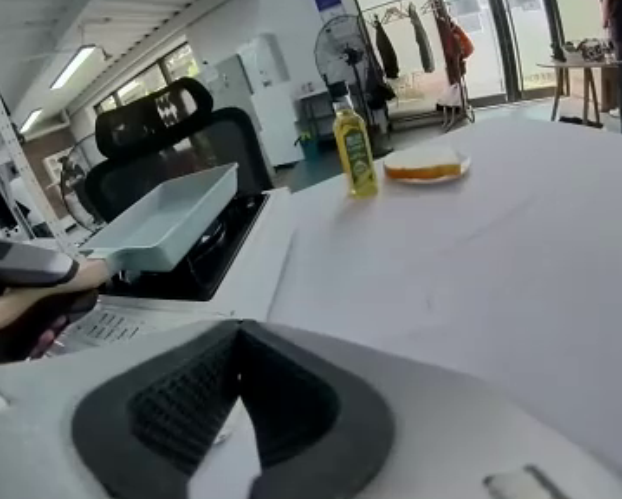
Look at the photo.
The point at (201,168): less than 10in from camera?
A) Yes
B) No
B)

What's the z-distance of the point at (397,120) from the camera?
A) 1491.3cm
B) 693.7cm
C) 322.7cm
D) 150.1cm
C)

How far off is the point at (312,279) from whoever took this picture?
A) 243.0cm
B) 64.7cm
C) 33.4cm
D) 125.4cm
C)

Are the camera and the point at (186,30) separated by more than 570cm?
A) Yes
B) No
B)

